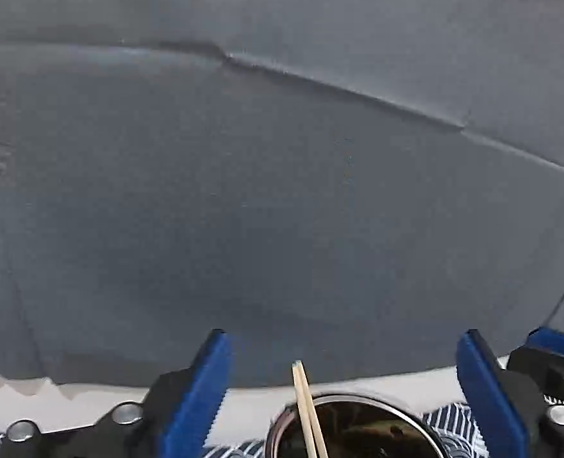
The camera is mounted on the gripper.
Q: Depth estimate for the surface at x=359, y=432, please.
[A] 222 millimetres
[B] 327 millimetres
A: [A] 222 millimetres
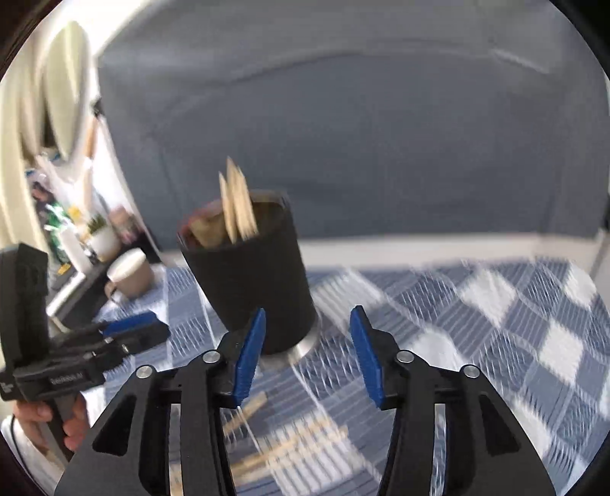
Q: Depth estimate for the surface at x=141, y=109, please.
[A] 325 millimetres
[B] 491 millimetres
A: [A] 325 millimetres
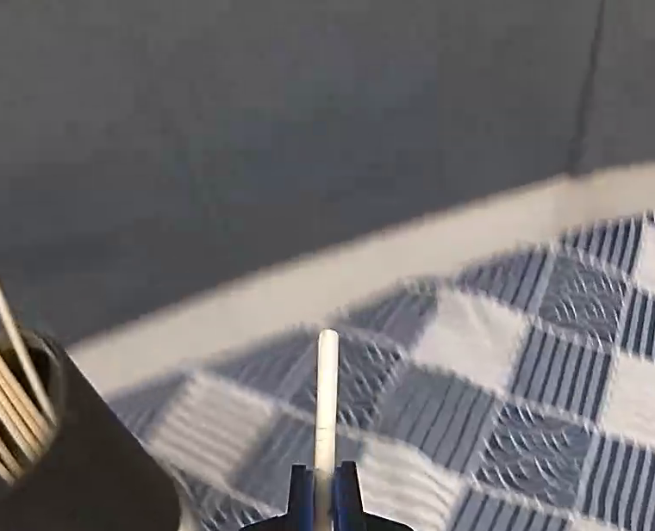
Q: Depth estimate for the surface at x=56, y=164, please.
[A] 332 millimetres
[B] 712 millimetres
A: [A] 332 millimetres
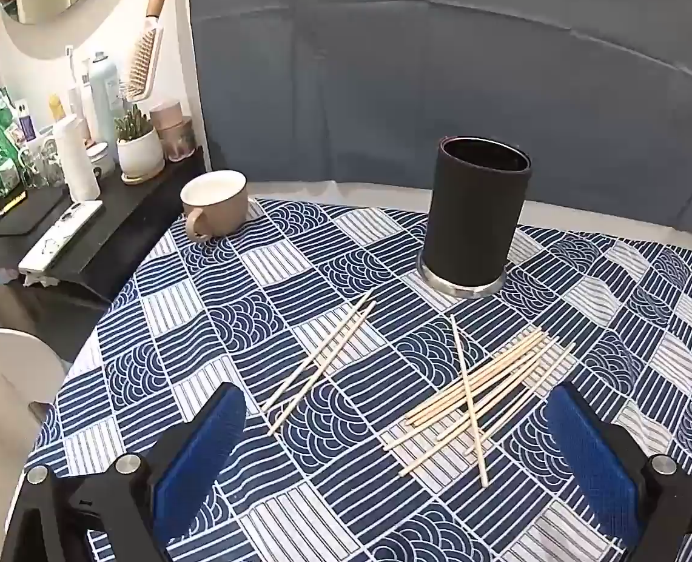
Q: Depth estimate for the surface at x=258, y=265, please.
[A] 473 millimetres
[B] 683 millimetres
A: [A] 473 millimetres
